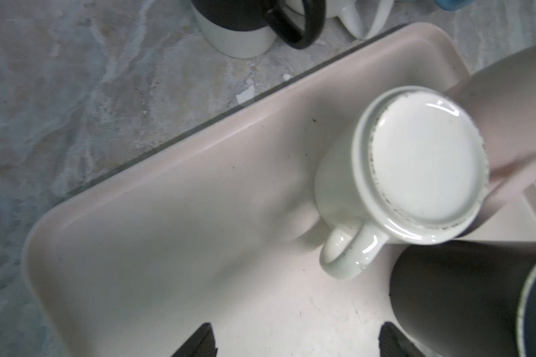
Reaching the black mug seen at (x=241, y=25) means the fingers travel 36 millimeters to the left, 123 millimeters up and 135 millimeters forward.
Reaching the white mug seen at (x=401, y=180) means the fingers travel 54 millimeters to the right, 47 millimeters up and 44 millimeters forward.
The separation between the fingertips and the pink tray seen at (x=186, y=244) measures 111 millimeters.
